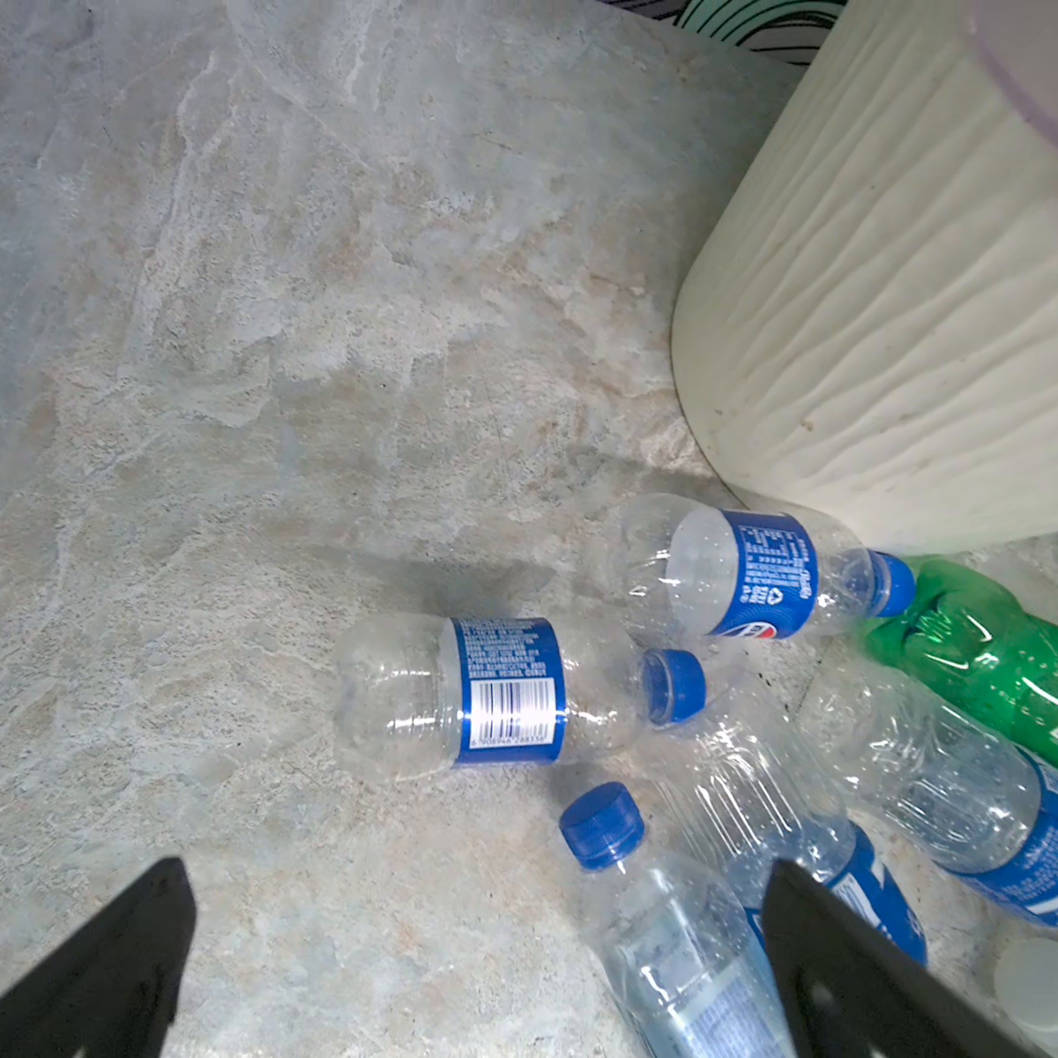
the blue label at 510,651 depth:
0.234m.
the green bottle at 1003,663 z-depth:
0.270m.
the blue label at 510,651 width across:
0.040m.
